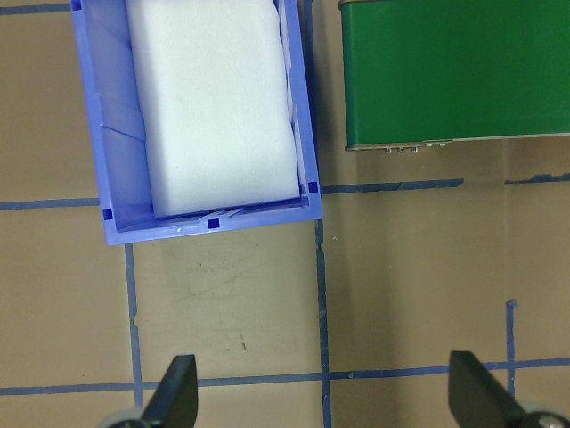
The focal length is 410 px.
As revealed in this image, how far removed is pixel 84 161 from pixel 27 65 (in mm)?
136

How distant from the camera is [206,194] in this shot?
1.563 feet

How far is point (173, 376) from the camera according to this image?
0.124 m

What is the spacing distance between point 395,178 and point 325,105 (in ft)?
0.412

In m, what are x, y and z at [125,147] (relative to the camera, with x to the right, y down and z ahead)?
(-0.167, -0.068, 0.420)

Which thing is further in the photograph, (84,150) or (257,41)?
(84,150)

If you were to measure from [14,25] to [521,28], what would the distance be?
58.6 cm

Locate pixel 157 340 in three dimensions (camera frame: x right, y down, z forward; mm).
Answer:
(-168, 160, 526)

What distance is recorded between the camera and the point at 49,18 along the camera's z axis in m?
0.503

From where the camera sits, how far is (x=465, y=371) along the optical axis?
128 millimetres

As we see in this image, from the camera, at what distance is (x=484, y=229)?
1.693ft

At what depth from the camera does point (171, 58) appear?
471mm

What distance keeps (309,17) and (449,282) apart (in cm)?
37.1

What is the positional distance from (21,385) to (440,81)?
62.8cm

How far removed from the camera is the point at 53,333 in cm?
52.7

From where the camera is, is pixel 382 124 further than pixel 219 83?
No

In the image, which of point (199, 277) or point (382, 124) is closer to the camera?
point (382, 124)

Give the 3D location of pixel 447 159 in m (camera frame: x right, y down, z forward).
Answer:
(0.197, -0.068, 0.511)

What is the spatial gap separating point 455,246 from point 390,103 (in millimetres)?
204

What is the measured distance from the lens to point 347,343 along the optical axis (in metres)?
0.525

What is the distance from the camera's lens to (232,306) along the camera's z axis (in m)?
0.523
